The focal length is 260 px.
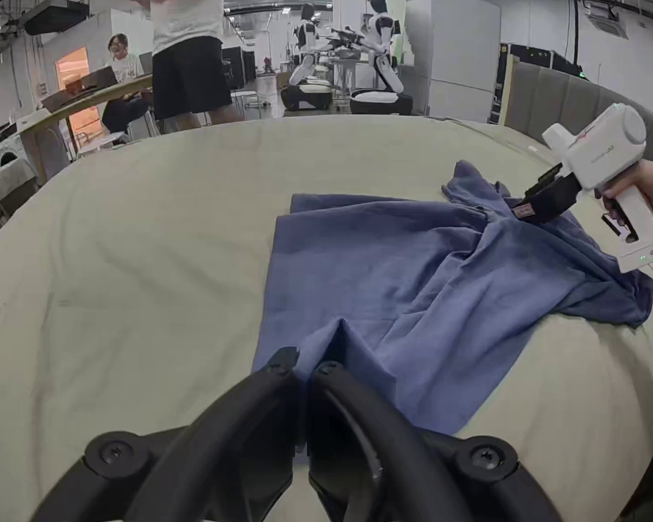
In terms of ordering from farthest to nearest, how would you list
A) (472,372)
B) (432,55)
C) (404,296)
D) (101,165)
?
1. (432,55)
2. (101,165)
3. (404,296)
4. (472,372)

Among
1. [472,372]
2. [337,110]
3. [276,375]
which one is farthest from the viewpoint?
[337,110]

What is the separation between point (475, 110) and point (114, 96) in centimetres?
376.2

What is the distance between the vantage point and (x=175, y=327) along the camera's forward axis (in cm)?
20.2

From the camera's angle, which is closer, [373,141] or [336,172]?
[336,172]

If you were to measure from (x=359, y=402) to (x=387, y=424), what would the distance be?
1.2cm

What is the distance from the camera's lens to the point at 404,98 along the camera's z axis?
2.413 metres

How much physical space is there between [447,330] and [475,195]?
284mm

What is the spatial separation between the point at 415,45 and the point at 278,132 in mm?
3256

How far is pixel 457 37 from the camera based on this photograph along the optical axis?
1.994 metres

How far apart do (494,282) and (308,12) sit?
3.876 meters

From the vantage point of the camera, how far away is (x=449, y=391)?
6.59 inches

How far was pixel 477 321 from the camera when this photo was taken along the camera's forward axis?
0.199 metres

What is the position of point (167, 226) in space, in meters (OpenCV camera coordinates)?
(-0.221, -0.046, 0.315)

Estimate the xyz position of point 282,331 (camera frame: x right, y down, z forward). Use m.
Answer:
(-0.036, 0.058, 0.206)

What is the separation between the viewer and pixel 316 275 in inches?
10.00

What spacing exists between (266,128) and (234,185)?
1.308 ft

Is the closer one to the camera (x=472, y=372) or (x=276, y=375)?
(x=276, y=375)

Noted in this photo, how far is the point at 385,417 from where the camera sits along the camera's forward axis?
68 mm

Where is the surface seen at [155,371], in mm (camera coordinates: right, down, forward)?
(-135, 93, 169)

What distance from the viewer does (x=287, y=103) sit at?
304.3cm

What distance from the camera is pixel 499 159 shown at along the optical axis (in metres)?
0.574

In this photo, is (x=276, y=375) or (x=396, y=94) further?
(x=396, y=94)
